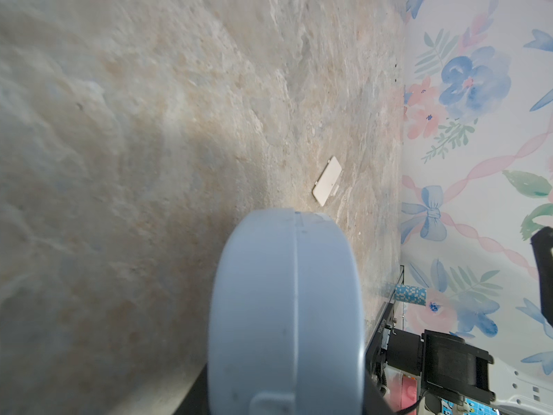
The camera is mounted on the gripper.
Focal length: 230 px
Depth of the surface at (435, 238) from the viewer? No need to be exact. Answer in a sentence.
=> The z-distance from the camera to the surface at (435, 238) is 63 cm.
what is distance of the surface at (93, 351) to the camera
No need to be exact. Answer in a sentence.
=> The z-distance from the camera to the surface at (93, 351) is 8 cm.
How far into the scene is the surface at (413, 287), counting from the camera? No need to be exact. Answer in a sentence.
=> Looking through the camera, the surface at (413, 287) is about 55 cm away.
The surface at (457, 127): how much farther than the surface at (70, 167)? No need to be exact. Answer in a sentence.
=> The surface at (457, 127) is farther from the camera than the surface at (70, 167) by 50 cm.
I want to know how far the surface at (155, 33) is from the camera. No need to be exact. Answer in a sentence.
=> The picture puts the surface at (155, 33) at a depth of 9 cm.
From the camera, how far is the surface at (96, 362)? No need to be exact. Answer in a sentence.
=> Along the camera's viewing axis, the surface at (96, 362) is 8 cm out.
